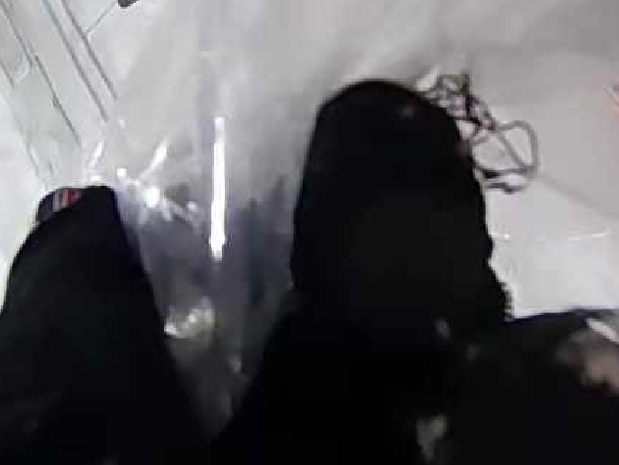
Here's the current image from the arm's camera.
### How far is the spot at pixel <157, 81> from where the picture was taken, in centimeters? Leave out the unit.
63.1

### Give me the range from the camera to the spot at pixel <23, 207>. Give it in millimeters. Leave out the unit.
685

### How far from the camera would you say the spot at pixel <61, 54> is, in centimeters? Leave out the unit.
67.8

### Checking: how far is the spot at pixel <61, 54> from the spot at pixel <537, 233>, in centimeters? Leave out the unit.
43.1

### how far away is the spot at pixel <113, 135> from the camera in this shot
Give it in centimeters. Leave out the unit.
64.9

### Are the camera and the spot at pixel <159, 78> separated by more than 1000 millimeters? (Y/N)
N

